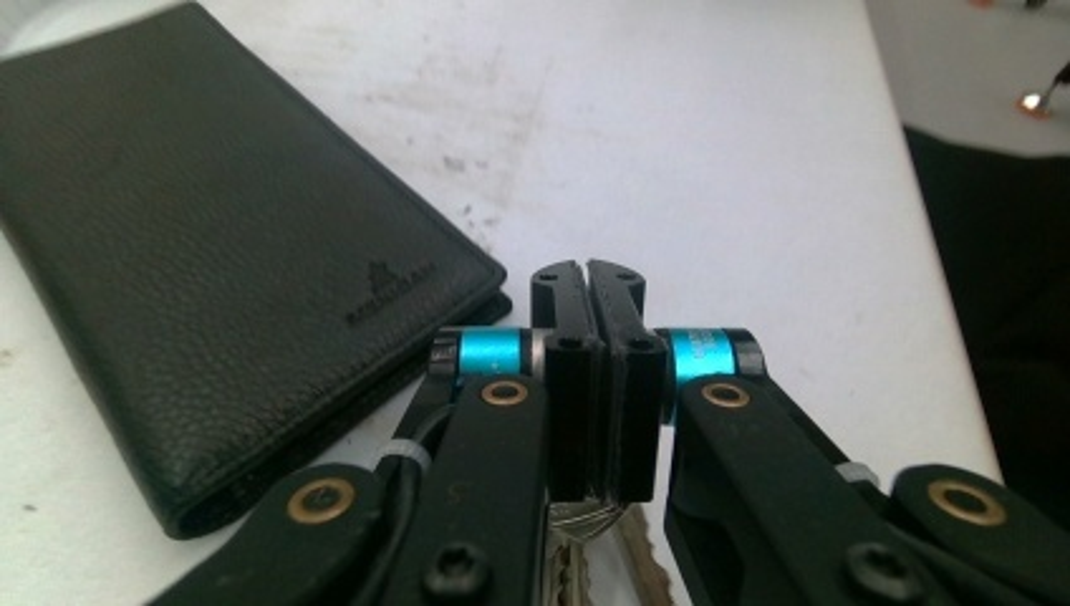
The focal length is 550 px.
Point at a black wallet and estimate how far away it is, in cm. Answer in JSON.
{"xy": [215, 266], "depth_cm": 14.3}
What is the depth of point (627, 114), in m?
0.22
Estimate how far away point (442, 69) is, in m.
0.23
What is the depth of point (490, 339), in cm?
9.1
